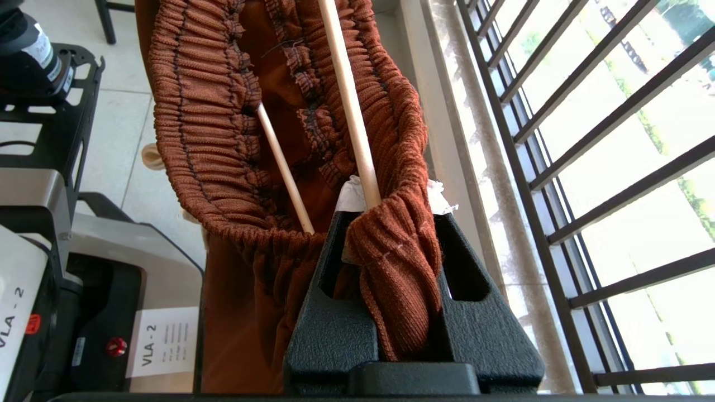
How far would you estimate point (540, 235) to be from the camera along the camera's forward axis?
0.734m

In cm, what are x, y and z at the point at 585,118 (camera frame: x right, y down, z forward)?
(45.9, -17.0, 73.1)

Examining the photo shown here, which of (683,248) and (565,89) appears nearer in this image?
(683,248)

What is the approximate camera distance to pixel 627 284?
1.833 feet

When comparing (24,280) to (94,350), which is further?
(94,350)

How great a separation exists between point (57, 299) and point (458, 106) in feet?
2.930

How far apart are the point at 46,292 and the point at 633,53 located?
0.943 m

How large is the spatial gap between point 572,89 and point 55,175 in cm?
88.6

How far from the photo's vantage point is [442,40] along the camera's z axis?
3.524 feet

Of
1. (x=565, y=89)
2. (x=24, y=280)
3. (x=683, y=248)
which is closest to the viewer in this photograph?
(x=24, y=280)

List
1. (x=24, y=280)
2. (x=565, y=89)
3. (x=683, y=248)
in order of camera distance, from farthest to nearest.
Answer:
(x=565, y=89) → (x=683, y=248) → (x=24, y=280)

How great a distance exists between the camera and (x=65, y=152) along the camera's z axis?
468 mm

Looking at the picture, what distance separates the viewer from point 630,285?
55.5 cm

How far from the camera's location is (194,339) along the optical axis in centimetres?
58.8

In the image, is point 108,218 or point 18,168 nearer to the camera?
point 18,168

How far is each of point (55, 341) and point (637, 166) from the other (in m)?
0.905

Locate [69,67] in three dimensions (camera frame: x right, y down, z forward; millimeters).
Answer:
(-417, -193, 513)

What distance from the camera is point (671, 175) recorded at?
0.523 metres

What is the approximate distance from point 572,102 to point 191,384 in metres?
0.897

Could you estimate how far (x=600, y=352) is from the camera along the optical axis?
2.015 ft

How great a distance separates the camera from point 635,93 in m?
0.589

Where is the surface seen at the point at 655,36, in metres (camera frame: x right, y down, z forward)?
(0.486, -0.273, 0.588)

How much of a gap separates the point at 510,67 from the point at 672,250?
2.008ft
